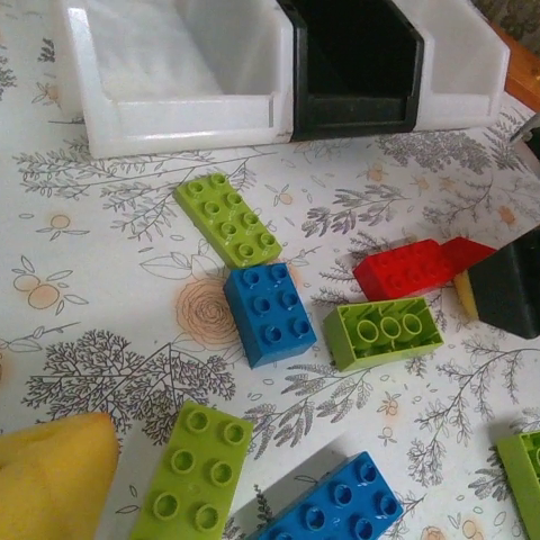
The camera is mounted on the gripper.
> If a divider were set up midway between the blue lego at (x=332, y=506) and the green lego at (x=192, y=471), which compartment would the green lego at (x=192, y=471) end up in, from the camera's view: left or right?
left
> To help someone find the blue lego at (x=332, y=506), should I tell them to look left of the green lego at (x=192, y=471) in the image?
no
